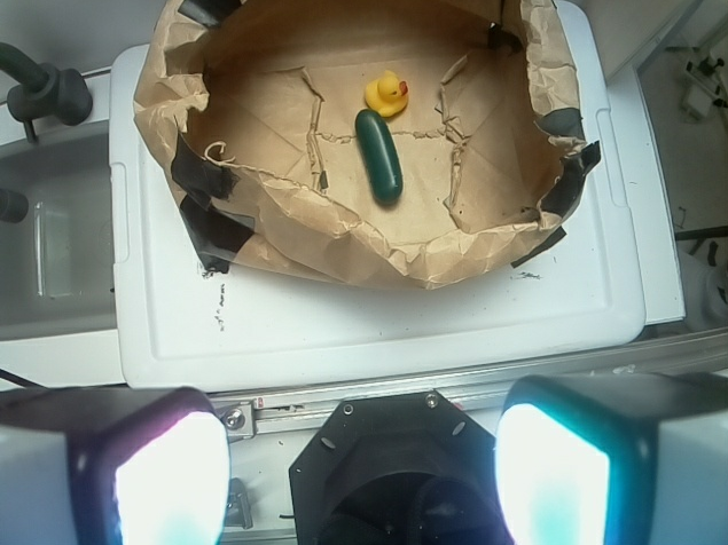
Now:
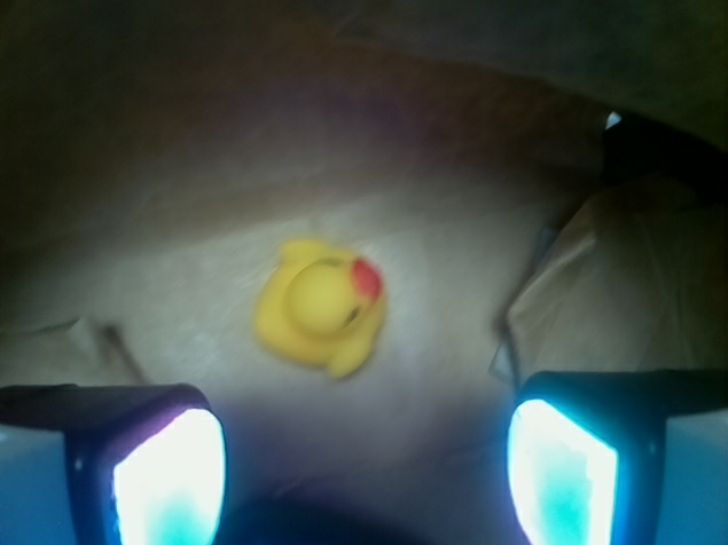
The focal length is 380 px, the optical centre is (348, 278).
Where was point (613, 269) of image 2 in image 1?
[484, 81]
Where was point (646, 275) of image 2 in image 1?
[497, 85]
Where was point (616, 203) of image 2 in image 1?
[491, 58]
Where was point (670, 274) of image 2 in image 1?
[507, 85]
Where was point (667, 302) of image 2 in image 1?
[504, 95]
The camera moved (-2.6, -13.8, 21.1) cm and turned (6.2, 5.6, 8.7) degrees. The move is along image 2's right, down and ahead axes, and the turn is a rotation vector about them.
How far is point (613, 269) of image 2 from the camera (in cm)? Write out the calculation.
In image 1: (484, 81)
Lens distortion: too large to triangulate
Depth ≈ 11.5 cm
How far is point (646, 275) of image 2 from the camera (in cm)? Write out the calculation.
In image 1: (497, 85)
Lens distortion: too large to triangulate
Depth ≈ 11.4 cm
